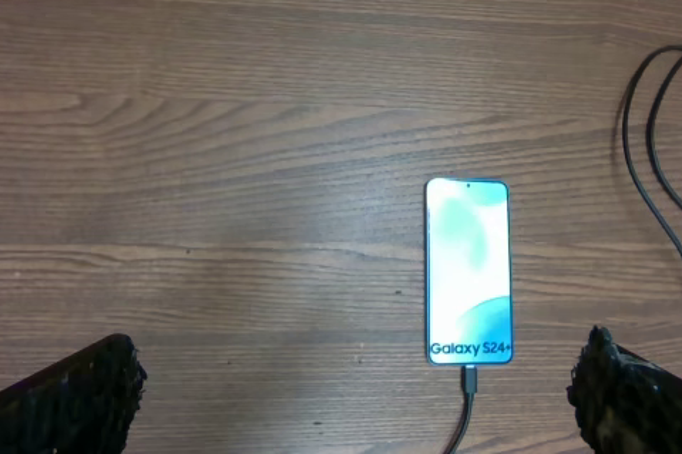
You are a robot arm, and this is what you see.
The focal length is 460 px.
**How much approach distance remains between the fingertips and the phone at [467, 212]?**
around 0.291 m

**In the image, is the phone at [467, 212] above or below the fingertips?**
above

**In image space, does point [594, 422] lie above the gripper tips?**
no

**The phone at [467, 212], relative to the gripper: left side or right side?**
right

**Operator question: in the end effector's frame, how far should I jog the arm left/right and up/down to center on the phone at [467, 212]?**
right by 0.090 m, then down by 0.119 m

